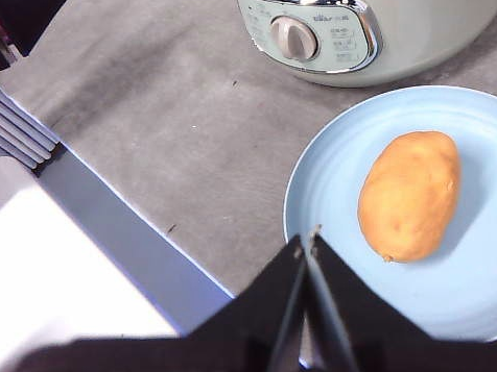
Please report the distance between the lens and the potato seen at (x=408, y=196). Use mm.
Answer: ~293 mm
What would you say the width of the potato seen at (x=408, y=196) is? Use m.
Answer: ~0.059 m
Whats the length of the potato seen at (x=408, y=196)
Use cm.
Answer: ~9.2 cm
